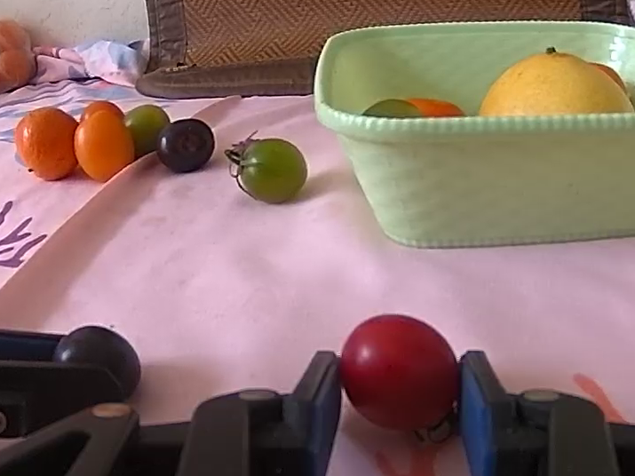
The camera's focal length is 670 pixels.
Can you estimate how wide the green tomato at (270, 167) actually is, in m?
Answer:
0.029 m
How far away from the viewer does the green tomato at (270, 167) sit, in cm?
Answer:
27.5 cm
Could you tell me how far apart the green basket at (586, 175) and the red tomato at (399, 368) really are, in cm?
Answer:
11.5 cm
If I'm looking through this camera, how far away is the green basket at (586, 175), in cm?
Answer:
22.1 cm
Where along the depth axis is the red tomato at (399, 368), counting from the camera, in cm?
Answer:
13.8 cm
